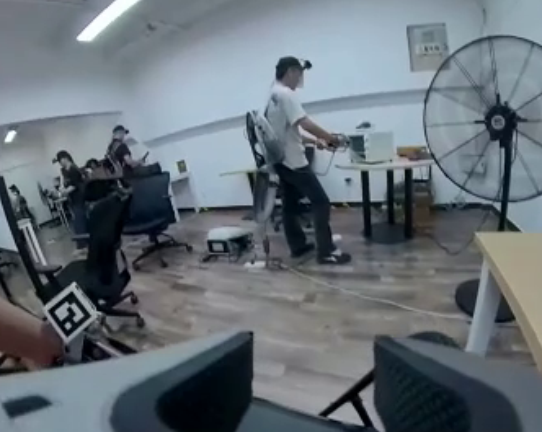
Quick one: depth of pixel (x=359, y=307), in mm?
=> 1406mm
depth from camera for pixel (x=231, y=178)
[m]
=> 4.116m
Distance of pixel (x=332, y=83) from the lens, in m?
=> 2.829m
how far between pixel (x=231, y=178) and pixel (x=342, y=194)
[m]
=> 1.861m
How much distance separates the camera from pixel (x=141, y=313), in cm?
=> 179.6cm
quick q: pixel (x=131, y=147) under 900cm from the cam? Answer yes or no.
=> yes
